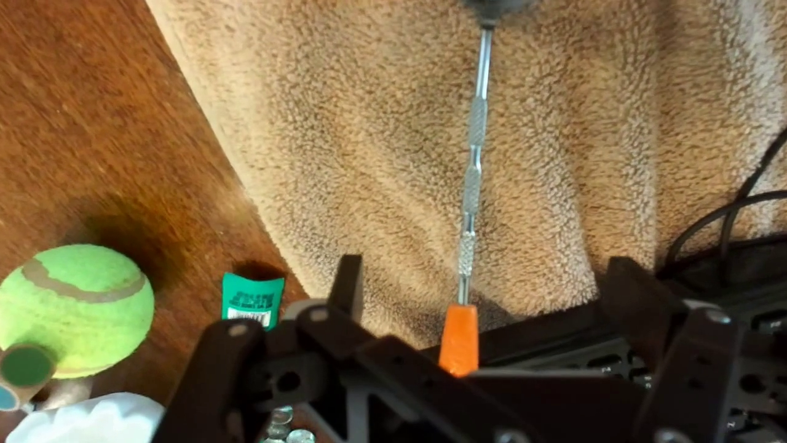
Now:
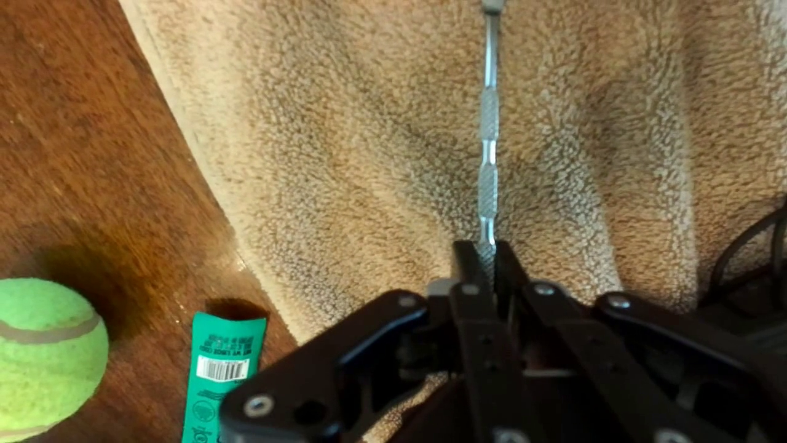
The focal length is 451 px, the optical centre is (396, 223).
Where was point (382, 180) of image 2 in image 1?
[384, 169]
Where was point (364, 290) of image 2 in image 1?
[368, 258]
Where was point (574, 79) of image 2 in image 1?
[558, 87]
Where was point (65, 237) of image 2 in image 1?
[110, 208]
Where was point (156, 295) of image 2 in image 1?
[190, 256]
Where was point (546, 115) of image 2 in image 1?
[530, 120]
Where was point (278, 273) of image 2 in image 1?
[294, 246]
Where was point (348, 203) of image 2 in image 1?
[355, 187]
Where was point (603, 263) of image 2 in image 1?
[572, 245]
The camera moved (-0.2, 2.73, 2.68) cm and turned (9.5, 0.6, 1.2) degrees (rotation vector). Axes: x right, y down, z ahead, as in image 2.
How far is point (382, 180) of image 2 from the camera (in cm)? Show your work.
In image 1: (384, 169)
Lens distortion: small
Without the rotation = (384, 169) rotated by (-9.5, -0.6, -1.2) degrees = (379, 244)
Shift in y = 244 − 180 = 64 px
Pixels from centre = 244 − 223 = 21 px
Depth = (focal length × move down − pixels from centre × move ahead) ÷ shift = (451 × 2.73 − 21 × 2.68) ÷ 64 = (1231.23 − 56.28) ÷ 64 = 1174.95 ÷ 64 = 18.4 cm
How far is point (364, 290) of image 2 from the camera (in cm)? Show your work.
In image 1: (368, 258)
Lens distortion: small
Without the rotation = (368, 258) rotated by (-9.5, -0.6, -1.2) degrees = (364, 336)
Shift in y = 336 − 290 = 46 px
Pixels from centre = 336 − 223 = 113 px
Depth = (focal length × move down − pixels from centre × move ahead) ÷ shift = (451 × 2.73 − 113 × 2.68) ÷ 46 = (1231.23 − 302.84) ÷ 46 = 928.39 ÷ 46 = 20.2 cm
